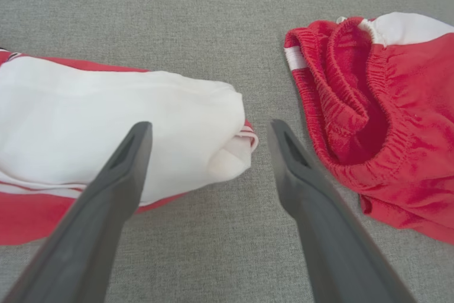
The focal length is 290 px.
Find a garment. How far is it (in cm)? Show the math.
Pixel: (401, 83)
Edges: (381, 16), (448, 242)
Span in the image = √((448 − 381)² + (242 − 16)²) = 236 px
True span ≈ 16.0 cm
Depth = focal length × true span ÷ span in the image = 290 × 16.0 ÷ 236 = 19.7 cm
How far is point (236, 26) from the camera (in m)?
0.23
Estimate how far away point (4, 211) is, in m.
0.15
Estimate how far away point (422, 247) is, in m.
0.19
